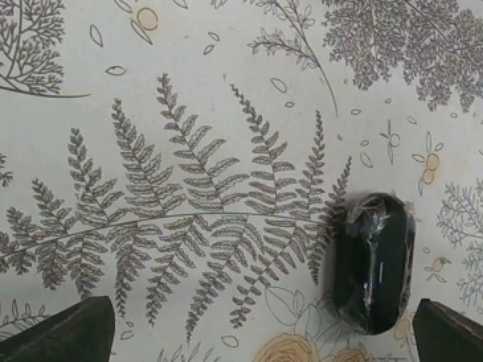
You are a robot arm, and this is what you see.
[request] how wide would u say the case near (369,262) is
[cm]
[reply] 3.9cm
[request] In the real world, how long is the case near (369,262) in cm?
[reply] 6.2cm
